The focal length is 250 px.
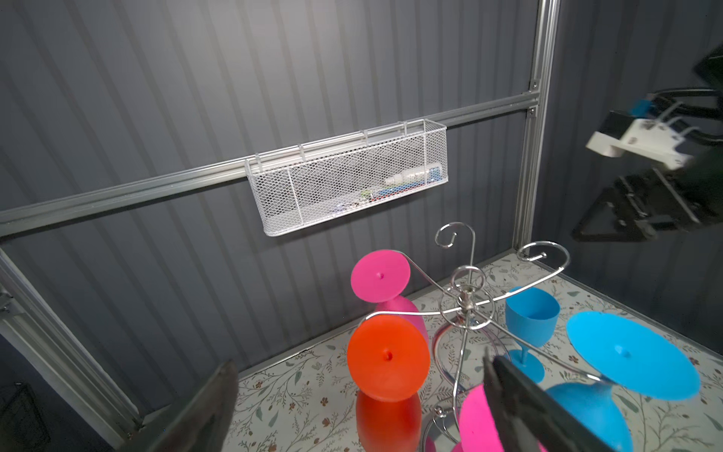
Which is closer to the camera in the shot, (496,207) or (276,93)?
(276,93)

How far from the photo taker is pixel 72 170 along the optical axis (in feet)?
1.372

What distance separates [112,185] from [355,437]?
0.612 metres

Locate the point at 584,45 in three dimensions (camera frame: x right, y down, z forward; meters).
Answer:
(0.521, -0.394, 0.590)

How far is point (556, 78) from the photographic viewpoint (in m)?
0.664

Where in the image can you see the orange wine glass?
(387,358)

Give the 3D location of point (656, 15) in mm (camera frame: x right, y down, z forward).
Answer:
(557, -373, 478)

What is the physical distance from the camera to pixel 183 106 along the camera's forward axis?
44.2 centimetres

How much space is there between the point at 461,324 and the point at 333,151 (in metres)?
0.398

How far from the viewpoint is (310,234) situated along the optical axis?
0.612 metres

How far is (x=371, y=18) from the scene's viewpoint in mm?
498

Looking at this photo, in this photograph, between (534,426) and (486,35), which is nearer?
(534,426)

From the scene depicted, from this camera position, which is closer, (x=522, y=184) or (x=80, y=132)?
(x=80, y=132)

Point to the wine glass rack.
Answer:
(465, 301)

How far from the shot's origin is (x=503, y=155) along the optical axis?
29.70 inches

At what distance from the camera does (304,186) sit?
0.439m

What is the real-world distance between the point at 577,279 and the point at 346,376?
0.732m

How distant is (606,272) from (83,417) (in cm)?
125.7

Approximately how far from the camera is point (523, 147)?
77.2 cm
